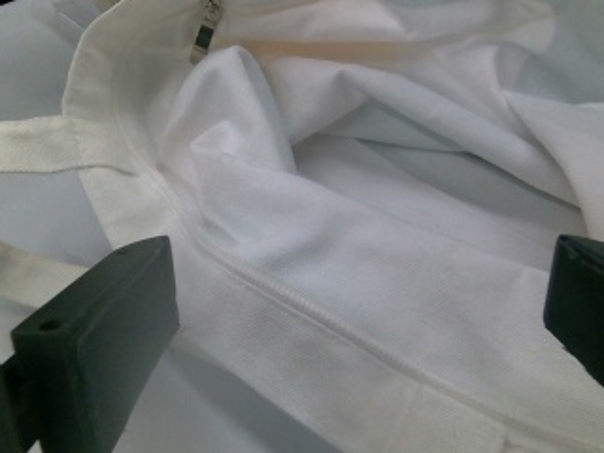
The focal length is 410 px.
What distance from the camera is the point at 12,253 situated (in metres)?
0.201

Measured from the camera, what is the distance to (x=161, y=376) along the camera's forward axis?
174 millimetres

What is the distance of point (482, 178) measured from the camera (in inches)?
7.87

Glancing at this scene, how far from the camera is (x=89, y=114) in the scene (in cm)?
18.2

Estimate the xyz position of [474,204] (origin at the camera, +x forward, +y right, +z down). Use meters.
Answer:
(0.192, 0.083, -0.010)

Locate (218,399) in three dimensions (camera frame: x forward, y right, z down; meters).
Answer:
(0.164, -0.033, 0.069)

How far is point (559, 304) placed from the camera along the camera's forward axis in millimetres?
84

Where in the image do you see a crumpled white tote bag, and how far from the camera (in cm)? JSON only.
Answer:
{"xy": [376, 234], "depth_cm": 13.1}

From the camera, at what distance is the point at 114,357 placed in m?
0.070

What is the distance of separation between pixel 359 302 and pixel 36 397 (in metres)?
0.082

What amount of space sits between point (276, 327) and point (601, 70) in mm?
183

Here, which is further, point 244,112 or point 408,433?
point 244,112

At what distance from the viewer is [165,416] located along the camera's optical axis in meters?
0.163

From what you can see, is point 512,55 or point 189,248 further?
point 512,55

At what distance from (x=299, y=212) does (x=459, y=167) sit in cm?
11.0

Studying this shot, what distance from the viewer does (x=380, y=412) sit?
0.109 metres

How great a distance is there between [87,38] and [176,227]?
9.5 cm

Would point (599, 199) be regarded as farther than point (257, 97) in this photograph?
No
